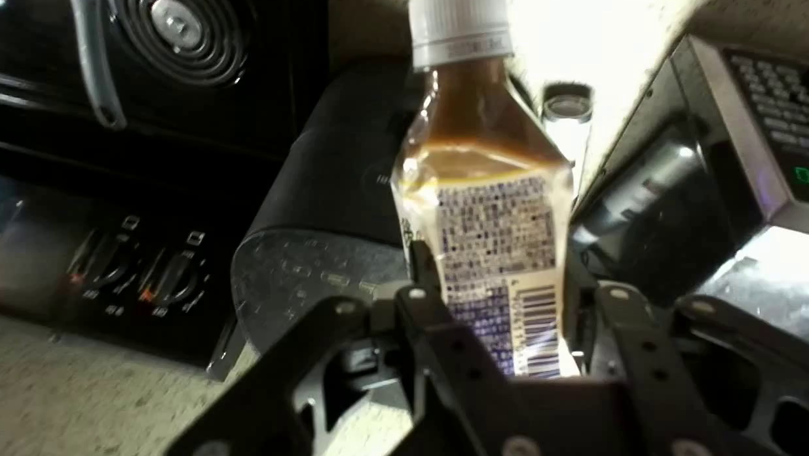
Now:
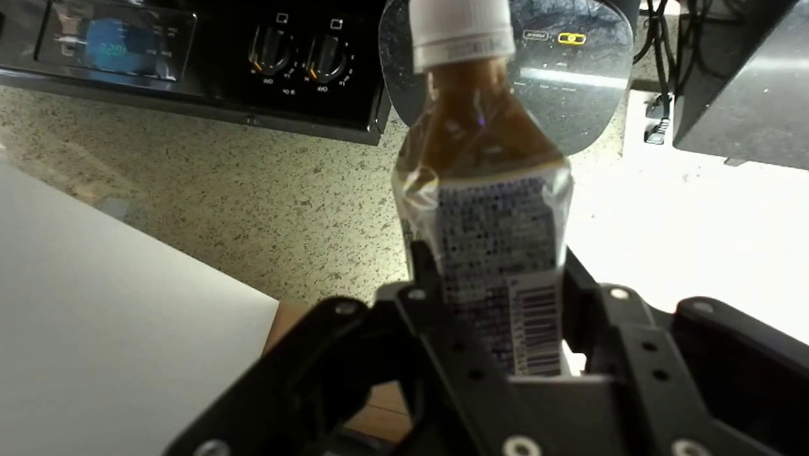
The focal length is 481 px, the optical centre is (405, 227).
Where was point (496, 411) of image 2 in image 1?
on the gripper
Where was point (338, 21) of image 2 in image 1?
[199, 236]
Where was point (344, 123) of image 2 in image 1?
[181, 355]
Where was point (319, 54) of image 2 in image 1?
[163, 272]
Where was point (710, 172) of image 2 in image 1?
hidden
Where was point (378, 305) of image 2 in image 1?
on the gripper
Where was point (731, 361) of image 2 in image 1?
on the gripper
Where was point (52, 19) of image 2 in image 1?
out of view
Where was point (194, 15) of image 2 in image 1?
[21, 203]
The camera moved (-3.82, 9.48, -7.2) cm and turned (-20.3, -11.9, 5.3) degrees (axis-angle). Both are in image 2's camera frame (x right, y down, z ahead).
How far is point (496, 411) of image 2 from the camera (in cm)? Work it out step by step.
In image 1: it moves with the camera, so can't triangulate
Depth by eye: about 7.7 cm
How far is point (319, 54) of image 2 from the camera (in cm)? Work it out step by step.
In image 1: (163, 272)
Lens distortion: small
Without the rotation = (163, 272) rotated by (20.3, 11.9, -5.3) degrees = (272, 118)
Disparity in y = 118 - 54 = 64 px
Pixels from centre = 118 - 227 = -109 px
Depth = (focal length * move down - pixels from centre * move ahead) / disparity = (481 * 9.48 - (-109) * (-7.2)) / 64 = (4559.88 - 784.8) / 64 = 3775.08 / 64 = 59.0 cm
